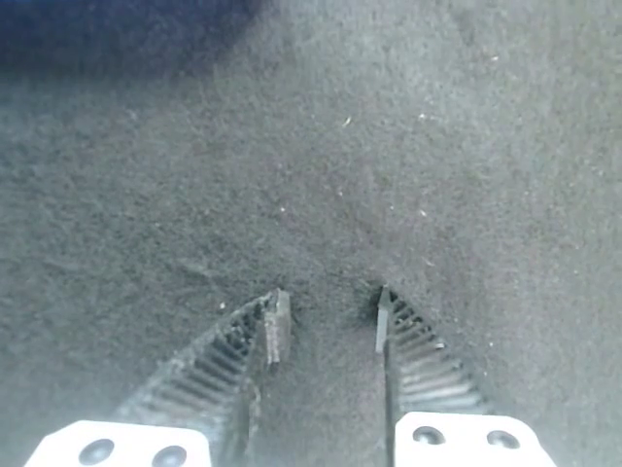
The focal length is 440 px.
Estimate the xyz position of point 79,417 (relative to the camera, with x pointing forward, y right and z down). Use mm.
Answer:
(120, -61, 52)

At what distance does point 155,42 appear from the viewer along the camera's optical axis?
0.114 m

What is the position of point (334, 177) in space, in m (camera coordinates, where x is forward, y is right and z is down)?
(0.124, 0.008, -0.014)

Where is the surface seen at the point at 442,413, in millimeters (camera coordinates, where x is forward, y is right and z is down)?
(83, 26, 35)

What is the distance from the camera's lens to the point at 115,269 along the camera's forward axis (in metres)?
0.118

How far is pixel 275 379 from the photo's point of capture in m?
0.128

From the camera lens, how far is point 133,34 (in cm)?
11.3

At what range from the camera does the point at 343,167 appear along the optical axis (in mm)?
124

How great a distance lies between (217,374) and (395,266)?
6.1 centimetres

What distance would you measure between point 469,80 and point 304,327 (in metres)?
0.085

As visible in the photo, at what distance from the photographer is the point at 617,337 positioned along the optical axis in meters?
0.142

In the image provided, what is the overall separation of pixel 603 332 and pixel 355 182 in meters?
0.094

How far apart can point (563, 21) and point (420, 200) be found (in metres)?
0.067

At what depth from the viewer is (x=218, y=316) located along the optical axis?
0.123 metres

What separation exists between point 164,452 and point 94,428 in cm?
1.3

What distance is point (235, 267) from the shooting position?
12.3 cm

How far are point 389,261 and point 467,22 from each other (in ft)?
0.232

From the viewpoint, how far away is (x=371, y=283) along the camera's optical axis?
5.08 inches
